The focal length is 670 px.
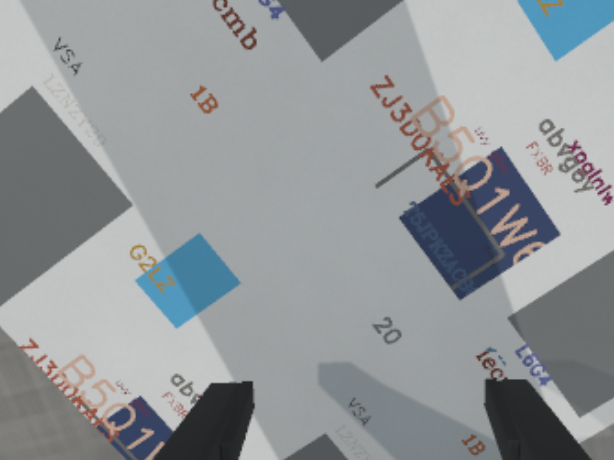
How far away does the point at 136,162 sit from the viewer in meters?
0.160

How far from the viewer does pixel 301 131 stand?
0.505 ft

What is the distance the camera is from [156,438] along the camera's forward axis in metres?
0.181

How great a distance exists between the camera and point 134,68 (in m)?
0.154

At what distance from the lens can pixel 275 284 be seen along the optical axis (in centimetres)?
16.5

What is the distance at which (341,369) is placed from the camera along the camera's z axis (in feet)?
0.559

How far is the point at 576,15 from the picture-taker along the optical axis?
0.463ft

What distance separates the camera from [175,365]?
0.174 meters

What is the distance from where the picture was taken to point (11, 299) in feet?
0.567
